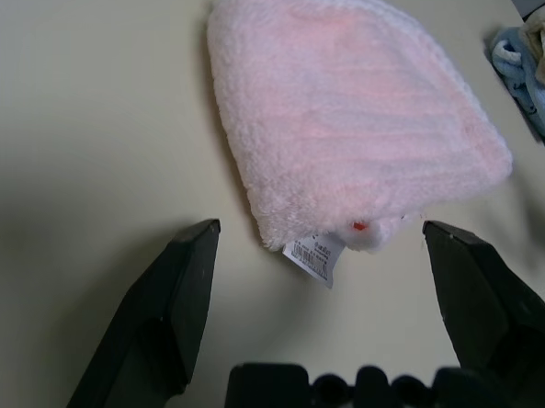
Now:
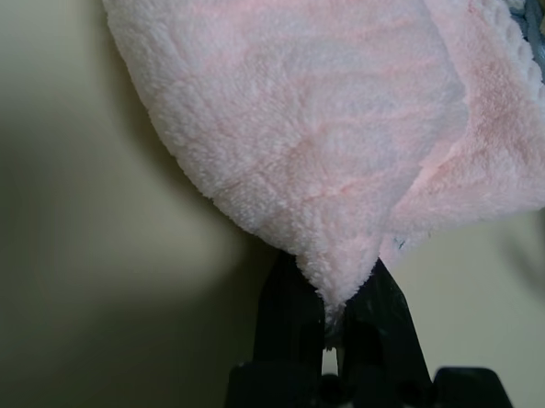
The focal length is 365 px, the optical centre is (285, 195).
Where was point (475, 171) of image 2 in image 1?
[458, 150]
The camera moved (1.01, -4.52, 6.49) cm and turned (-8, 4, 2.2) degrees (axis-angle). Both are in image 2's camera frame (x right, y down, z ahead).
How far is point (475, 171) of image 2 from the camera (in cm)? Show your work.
Match in image 1: (458, 150)
Lens distortion: small
Corrected for the turn = (458, 150) rotated by (8, -4, -2.2) degrees = (429, 93)
Shift in y = 93 - 171 = -78 px
Pixels from centre = 93 - 195 = -102 px
Depth = (focal length × move down - pixels from centre × move ahead) / shift = (365 × (-4.52) - (-102) × 6.49) / (-78) = (-1649.8 - (-661.98)) / (-78) = -987.82 / (-78) = 12.7 cm
